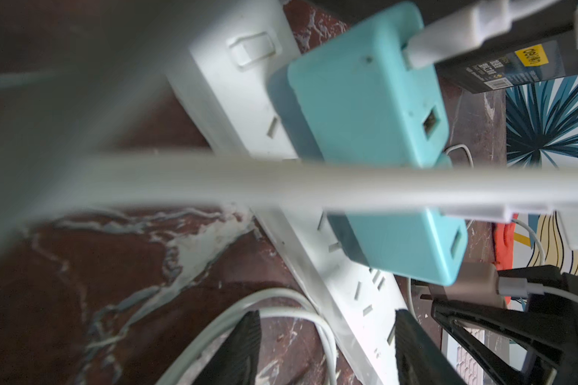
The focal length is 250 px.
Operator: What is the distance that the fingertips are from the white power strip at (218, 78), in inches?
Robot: 3.4
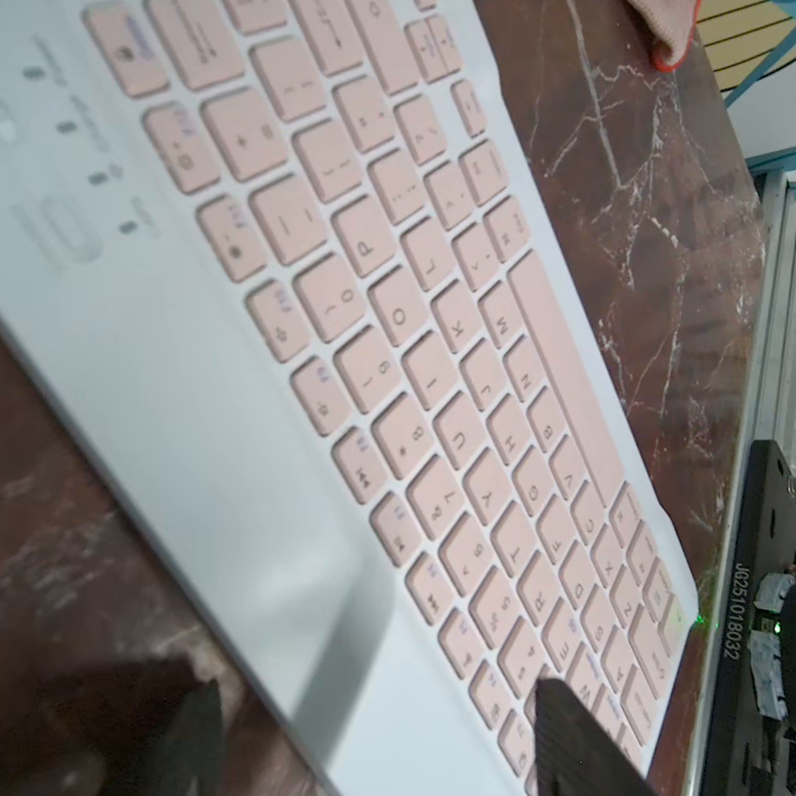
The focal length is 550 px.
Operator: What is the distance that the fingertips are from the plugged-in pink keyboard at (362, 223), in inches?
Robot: 3.6
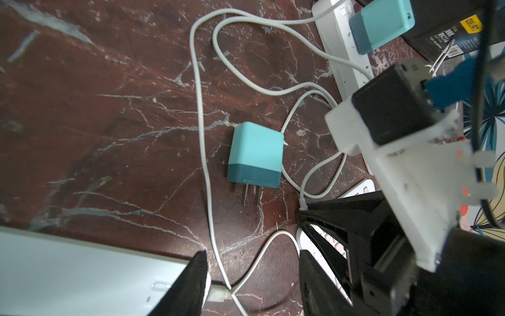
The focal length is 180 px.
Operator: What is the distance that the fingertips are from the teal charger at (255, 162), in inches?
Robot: 2.4
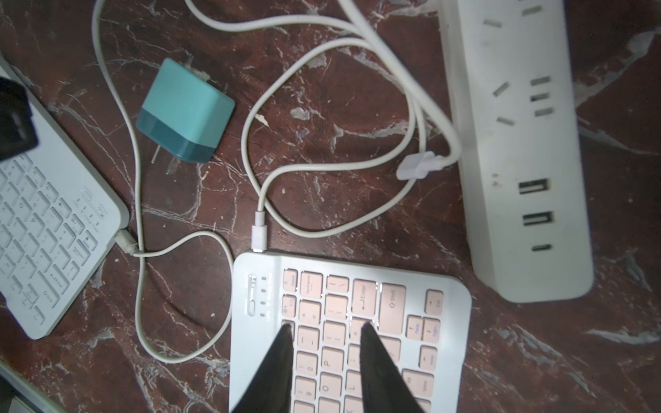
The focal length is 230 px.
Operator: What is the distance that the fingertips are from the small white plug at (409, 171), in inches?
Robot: 3.3
